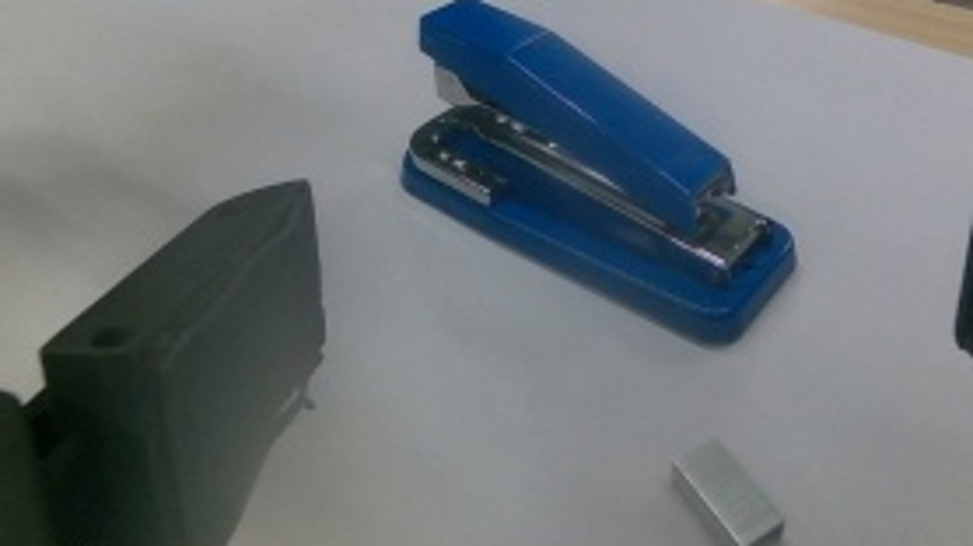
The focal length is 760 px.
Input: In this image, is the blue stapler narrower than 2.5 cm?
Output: no
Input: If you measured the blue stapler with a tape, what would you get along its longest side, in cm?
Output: 13 cm
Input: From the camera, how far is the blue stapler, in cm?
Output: 24 cm
